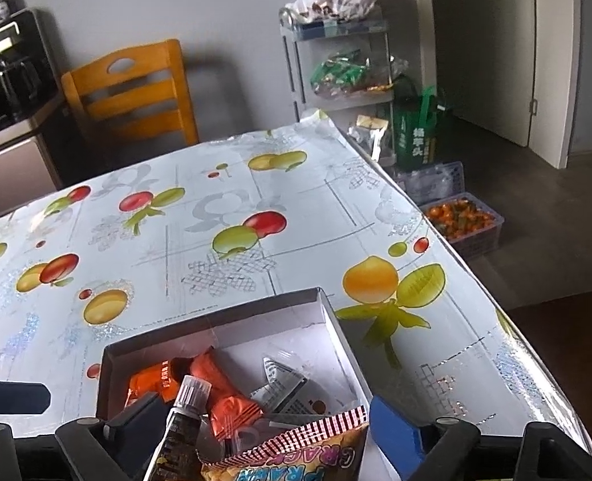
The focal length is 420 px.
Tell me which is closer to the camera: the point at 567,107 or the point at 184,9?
the point at 184,9

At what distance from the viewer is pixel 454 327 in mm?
324

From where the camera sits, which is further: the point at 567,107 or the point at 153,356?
the point at 567,107

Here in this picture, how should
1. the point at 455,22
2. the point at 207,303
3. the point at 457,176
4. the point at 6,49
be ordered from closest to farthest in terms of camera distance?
the point at 207,303, the point at 6,49, the point at 457,176, the point at 455,22

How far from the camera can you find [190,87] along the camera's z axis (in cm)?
147.2

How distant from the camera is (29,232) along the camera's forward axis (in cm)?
61.1

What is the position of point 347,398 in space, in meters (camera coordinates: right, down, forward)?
(0.038, 0.112, 0.290)

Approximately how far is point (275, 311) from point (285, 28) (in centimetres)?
125.1

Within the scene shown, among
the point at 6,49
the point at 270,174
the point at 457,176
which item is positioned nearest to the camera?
the point at 270,174

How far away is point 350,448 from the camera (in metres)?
0.191

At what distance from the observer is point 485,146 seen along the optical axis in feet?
7.440

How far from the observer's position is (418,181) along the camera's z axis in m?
1.615

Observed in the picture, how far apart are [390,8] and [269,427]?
1.623 m

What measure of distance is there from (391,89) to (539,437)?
1493 millimetres

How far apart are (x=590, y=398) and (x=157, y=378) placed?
2.237 feet

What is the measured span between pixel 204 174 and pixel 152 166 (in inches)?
5.15

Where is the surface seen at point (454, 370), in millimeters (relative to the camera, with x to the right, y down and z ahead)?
(122, 95, 297)

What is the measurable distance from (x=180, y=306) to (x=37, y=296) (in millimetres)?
219

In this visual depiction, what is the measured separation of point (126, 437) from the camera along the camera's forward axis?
0.285 ft

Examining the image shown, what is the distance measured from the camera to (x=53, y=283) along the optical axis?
0.480 metres

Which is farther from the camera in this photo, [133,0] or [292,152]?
[133,0]

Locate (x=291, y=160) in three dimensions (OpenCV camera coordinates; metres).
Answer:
(-0.006, -0.122, 0.637)

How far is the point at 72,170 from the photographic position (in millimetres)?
1306
